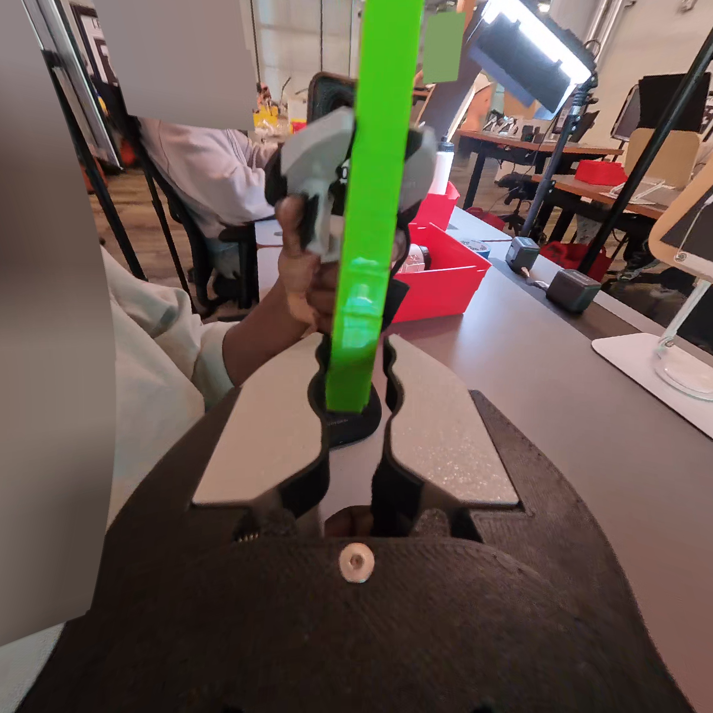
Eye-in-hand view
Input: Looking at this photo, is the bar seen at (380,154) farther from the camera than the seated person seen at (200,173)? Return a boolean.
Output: False
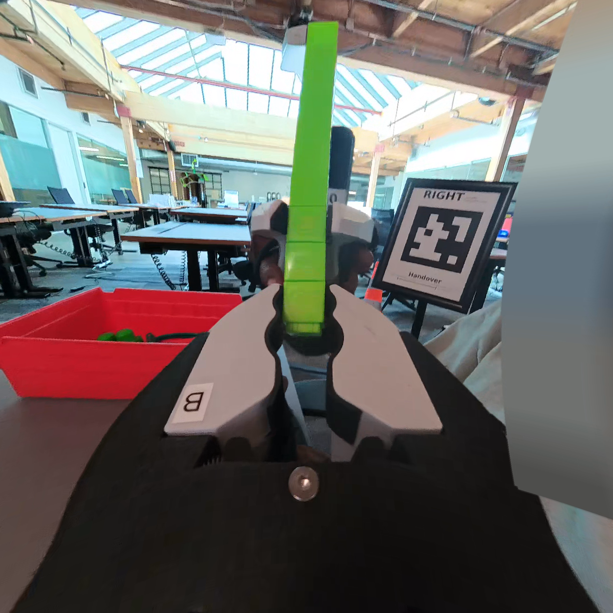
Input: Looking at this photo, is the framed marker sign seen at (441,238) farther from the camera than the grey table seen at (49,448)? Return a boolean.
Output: True
